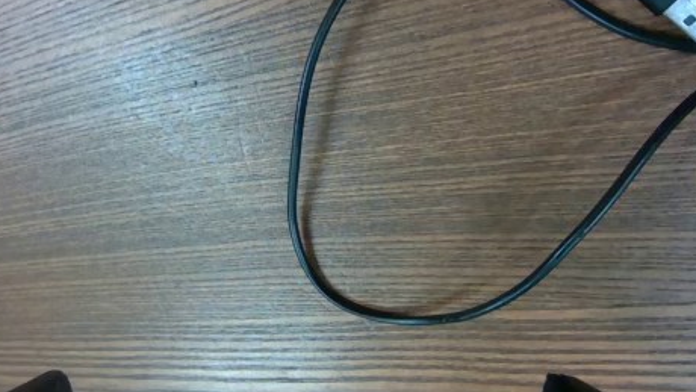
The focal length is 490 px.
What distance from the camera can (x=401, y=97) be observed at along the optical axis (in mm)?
169

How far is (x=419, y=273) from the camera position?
182mm

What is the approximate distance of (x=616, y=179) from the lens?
156 mm

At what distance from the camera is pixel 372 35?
0.166m

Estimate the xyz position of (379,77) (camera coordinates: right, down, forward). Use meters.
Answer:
(0.010, -0.040, 0.169)

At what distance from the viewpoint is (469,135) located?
0.165 meters

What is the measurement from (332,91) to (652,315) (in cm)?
12.9

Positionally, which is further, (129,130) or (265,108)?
(129,130)

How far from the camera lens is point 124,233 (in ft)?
0.717

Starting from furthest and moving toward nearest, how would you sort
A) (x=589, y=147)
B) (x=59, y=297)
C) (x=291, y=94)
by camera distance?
1. (x=59, y=297)
2. (x=291, y=94)
3. (x=589, y=147)

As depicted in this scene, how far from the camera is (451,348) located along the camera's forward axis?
186 mm

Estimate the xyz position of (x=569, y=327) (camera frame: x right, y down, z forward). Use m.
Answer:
(0.076, 0.045, 0.171)

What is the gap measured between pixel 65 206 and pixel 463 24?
0.632 feet

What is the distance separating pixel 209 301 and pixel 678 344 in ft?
0.577

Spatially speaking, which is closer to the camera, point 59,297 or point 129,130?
point 129,130

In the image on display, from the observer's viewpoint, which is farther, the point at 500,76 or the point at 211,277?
the point at 211,277

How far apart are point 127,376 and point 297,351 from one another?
0.102 m

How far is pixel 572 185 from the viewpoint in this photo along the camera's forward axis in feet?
0.526

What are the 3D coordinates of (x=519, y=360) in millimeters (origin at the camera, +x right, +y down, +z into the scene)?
(62, 60, 179)

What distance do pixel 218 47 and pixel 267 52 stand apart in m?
0.020

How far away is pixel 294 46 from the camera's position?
0.573 ft

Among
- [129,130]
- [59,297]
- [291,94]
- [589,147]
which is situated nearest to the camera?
[589,147]

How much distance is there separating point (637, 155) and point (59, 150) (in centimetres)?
22.8
